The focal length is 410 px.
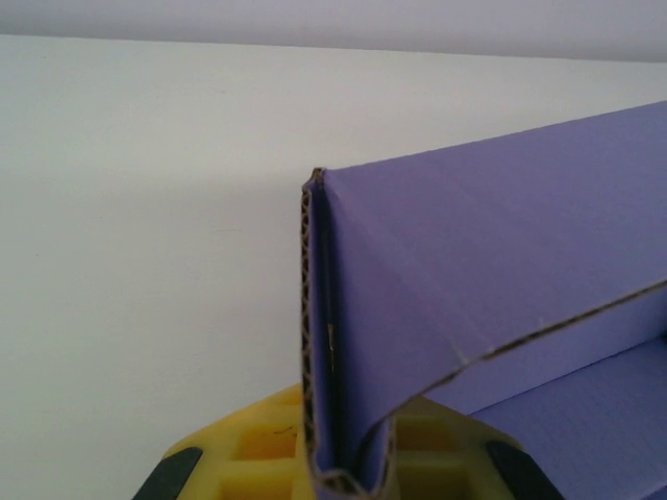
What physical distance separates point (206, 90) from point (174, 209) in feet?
0.500

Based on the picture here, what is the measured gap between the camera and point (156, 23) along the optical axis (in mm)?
455

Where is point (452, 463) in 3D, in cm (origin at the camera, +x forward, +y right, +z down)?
(5.9, 1.8, 3.1)

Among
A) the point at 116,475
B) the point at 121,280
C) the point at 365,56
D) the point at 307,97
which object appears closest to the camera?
the point at 116,475

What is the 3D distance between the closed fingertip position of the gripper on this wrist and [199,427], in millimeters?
163

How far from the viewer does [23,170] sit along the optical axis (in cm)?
31.2

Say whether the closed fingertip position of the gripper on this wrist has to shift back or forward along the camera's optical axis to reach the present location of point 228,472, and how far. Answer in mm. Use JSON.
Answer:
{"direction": "back", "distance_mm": 35}

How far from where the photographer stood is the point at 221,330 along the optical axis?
0.258 metres

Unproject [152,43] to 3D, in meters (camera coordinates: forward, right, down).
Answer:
(0.431, -0.189, -0.220)

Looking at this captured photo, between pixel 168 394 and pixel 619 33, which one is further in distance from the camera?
pixel 619 33

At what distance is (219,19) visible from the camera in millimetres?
463

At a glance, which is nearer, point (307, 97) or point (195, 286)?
point (195, 286)

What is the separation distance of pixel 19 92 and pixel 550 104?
1.742 ft

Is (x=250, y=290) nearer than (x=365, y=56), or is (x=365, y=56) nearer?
(x=250, y=290)

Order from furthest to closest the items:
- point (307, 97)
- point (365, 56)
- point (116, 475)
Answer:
point (365, 56), point (307, 97), point (116, 475)

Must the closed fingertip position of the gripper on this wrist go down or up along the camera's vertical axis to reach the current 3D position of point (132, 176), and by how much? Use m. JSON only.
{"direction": "up", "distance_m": 0.093}

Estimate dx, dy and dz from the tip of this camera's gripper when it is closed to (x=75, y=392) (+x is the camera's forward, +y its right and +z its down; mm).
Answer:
(134, -145, 45)

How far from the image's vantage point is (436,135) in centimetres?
39.5

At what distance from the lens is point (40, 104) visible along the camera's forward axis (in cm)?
35.6

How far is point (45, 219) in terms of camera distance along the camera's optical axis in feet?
0.949

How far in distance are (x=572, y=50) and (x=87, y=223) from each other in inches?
22.84

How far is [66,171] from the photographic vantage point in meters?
0.317

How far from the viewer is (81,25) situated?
44.6 centimetres

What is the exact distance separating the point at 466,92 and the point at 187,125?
0.967ft

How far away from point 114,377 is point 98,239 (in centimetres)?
10.4

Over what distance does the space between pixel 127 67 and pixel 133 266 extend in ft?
0.784

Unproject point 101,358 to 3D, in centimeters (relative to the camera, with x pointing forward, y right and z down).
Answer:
(23.9, -13.5, 6.4)
